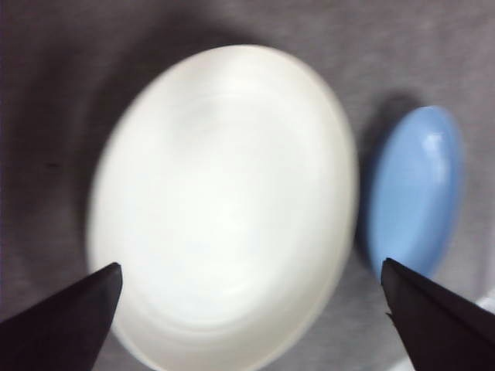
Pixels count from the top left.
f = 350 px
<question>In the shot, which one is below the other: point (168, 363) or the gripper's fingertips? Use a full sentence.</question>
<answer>In the shot, point (168, 363) is below the gripper's fingertips.</answer>
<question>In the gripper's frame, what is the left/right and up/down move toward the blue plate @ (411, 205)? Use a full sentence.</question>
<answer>The alignment correction needed for the blue plate @ (411, 205) in the end effector's frame is 18.1 cm right and 9.2 cm down.</answer>
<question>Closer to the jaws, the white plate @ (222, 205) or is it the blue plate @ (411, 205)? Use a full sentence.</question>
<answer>Of the white plate @ (222, 205) and the blue plate @ (411, 205), the fingers are closer to the white plate.</answer>
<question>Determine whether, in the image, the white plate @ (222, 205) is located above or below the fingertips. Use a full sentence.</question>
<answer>In the image, the white plate @ (222, 205) is above the fingertips.</answer>
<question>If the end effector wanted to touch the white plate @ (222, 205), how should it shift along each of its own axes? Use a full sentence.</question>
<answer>The hand-frame displacement from the fingertips to the white plate @ (222, 205) is 2.2 cm left, 2.3 cm down and 10.9 cm forward.</answer>
